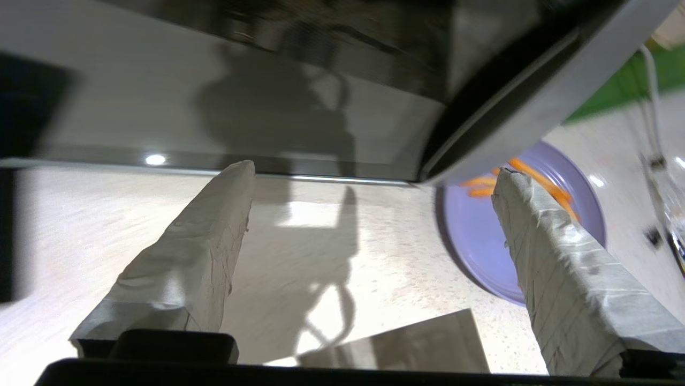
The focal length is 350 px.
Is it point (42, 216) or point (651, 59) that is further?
point (651, 59)

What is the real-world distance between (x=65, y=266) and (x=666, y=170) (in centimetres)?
68.0

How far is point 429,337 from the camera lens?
1.093 feet

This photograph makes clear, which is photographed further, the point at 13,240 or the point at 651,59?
the point at 651,59

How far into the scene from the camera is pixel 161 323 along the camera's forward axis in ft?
0.22

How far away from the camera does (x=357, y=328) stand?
0.32 meters

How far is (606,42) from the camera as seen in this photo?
0.16m

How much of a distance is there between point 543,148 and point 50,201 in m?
0.52

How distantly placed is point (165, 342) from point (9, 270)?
0.36 metres

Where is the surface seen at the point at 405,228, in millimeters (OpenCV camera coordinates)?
(64, 36, 358)

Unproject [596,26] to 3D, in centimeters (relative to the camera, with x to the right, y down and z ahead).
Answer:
(11.2, -7.4, 15.0)

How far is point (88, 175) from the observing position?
0.33 m

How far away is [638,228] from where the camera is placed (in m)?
0.41

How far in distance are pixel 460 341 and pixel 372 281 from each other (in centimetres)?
10.6

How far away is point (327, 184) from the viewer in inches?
14.18

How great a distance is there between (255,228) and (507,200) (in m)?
0.27

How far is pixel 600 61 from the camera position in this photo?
0.547 ft

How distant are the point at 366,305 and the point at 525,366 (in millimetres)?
183

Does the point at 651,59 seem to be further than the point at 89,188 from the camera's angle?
Yes

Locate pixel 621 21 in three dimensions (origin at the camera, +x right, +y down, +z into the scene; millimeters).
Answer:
(118, -73, 145)

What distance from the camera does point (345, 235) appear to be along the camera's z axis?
0.35m
